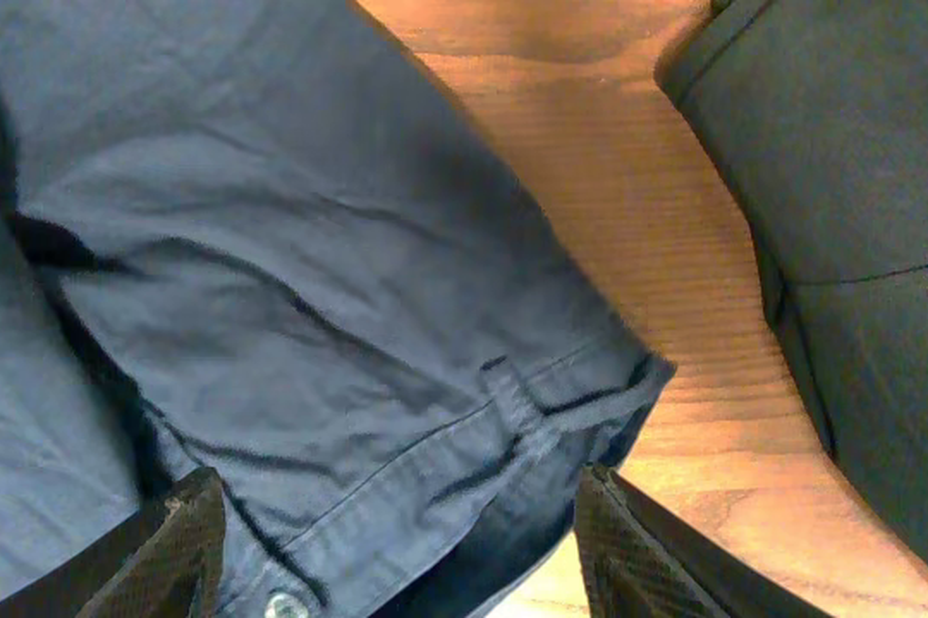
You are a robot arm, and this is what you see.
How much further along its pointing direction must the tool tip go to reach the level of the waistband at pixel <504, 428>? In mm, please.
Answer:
115
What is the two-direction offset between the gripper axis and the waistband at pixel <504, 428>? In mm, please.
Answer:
right 44, down 69
